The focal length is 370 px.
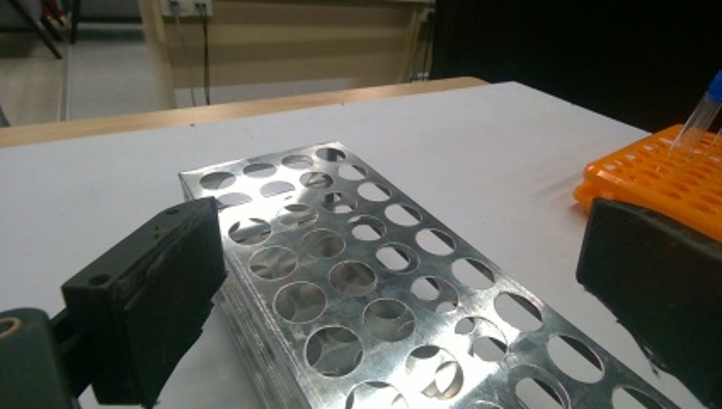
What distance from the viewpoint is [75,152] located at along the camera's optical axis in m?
0.344

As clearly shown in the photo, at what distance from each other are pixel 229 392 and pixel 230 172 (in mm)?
111

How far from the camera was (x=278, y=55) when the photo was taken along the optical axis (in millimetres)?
1609

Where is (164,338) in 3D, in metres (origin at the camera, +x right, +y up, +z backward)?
(-0.037, -0.025, -0.069)

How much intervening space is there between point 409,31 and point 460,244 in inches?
75.87

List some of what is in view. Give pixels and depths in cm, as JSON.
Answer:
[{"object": "metal rack", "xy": [356, 282], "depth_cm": 14.9}]

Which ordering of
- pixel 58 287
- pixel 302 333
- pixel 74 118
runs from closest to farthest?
pixel 302 333 < pixel 58 287 < pixel 74 118

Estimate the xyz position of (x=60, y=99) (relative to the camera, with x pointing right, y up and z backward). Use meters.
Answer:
(-1.711, 0.598, -2.089)

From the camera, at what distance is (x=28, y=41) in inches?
116.99

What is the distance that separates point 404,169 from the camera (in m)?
0.382

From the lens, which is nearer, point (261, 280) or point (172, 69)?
point (261, 280)

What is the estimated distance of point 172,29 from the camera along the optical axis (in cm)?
135.4

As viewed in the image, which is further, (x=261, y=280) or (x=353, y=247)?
(x=353, y=247)

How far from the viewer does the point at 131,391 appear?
0.207ft

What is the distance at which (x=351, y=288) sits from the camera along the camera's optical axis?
5.71 inches

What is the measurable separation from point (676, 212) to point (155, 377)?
351 millimetres

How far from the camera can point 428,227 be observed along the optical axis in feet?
0.602

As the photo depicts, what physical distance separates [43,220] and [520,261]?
1.148 feet
